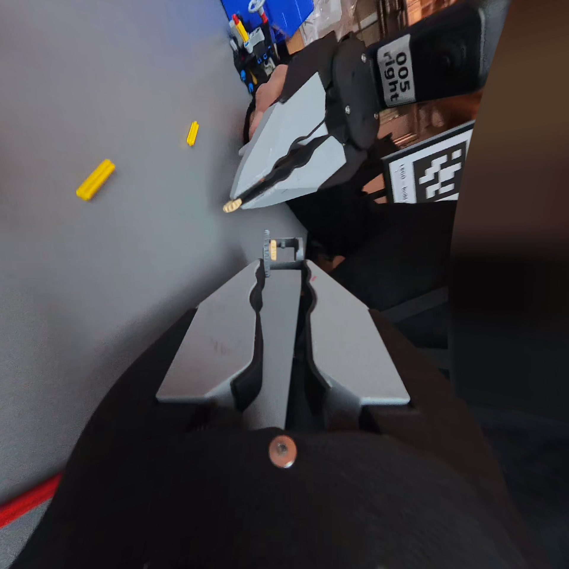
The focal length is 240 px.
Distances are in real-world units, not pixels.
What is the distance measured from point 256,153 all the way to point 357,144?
97mm

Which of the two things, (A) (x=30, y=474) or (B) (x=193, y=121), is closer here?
(A) (x=30, y=474)

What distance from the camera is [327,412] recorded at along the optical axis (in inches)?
2.85

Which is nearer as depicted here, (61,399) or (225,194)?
(61,399)

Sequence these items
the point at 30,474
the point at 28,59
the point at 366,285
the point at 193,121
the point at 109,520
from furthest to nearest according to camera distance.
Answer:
the point at 366,285 → the point at 193,121 → the point at 28,59 → the point at 30,474 → the point at 109,520

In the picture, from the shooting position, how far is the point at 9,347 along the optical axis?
67 millimetres

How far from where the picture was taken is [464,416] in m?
0.06

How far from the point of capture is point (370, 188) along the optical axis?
1071 millimetres

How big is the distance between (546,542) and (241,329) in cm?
26.6

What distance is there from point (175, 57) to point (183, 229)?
0.14 metres

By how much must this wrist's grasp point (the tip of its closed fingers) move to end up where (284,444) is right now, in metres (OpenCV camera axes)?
(0.000, 0.050, -0.100)

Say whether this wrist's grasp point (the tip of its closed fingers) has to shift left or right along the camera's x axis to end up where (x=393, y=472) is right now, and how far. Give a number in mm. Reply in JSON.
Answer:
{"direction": "right", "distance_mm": 22}

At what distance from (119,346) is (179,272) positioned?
48mm

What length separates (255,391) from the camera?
78 mm

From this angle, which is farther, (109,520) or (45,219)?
(45,219)

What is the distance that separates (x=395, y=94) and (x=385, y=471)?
242mm

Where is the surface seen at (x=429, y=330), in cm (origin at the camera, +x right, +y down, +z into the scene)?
(15.7, 5.0, 25.9)

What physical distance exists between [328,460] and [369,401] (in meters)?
0.02

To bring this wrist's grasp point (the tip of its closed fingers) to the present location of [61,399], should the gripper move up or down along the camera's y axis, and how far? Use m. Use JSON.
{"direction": "down", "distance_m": 0.050}

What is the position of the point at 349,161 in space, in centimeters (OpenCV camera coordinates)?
(5.4, -10.1, 19.7)

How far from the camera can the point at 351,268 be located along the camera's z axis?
1.102 ft

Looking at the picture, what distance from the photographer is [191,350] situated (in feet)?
0.25

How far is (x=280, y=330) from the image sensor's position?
22.4 cm

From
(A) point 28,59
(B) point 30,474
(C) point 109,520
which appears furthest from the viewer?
(A) point 28,59

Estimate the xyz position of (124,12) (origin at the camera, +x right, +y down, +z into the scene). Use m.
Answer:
(-0.092, -0.156, 0.138)

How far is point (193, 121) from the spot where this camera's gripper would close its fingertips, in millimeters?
127

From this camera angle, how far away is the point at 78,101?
0.10 meters
